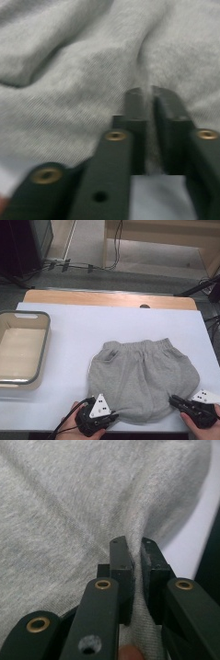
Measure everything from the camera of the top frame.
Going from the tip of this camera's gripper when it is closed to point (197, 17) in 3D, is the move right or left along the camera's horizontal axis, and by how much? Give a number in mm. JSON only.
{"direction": "right", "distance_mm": 44}

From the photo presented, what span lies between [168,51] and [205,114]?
0.048 metres

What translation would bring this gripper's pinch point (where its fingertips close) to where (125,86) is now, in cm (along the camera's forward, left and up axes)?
(0.3, 1.4, 2.0)

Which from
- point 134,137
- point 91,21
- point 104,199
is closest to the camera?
point 104,199

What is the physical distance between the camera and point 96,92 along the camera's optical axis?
0.365 feet

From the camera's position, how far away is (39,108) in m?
0.109

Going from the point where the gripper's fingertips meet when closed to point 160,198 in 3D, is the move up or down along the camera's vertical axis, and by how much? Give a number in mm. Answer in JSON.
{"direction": "down", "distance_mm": 36}

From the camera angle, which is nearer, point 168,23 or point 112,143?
point 112,143

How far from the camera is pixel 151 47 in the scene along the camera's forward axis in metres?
0.130

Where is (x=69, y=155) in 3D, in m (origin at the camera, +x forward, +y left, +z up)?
(0.102, 0.020, -0.023)

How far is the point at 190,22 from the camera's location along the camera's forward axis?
141 millimetres

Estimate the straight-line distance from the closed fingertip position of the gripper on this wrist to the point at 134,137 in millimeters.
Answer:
34

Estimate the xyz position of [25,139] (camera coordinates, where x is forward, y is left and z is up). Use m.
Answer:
(0.110, 0.044, -0.016)

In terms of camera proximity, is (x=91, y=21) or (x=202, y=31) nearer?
(x=202, y=31)

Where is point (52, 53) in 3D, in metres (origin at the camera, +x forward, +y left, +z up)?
(0.154, 0.042, 0.042)

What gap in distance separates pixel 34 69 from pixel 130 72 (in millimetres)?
69

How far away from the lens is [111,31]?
0.144 meters

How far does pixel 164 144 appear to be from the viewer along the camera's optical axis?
81 millimetres

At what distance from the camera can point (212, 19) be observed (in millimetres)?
139

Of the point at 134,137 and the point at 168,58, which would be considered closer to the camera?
the point at 134,137

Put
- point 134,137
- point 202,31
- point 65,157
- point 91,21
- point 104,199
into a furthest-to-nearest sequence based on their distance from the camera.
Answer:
point 91,21, point 202,31, point 65,157, point 134,137, point 104,199

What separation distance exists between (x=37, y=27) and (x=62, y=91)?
0.080 meters

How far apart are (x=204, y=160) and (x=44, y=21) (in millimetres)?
156

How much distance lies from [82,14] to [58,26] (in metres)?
0.023

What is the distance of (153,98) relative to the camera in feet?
0.340

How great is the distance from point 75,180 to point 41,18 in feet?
0.485

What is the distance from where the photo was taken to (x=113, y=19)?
5.98 inches
